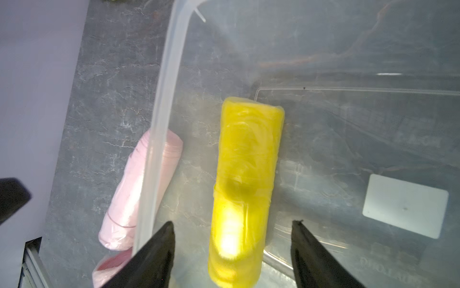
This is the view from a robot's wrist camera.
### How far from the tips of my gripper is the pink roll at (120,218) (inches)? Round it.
6 inches in a straight line.

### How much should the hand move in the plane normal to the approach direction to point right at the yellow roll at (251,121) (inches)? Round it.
Go 1 inch to the right and 2 inches up.

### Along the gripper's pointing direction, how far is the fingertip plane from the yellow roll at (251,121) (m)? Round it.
Around 0.04 metres to go.

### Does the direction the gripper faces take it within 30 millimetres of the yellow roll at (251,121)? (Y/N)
N.

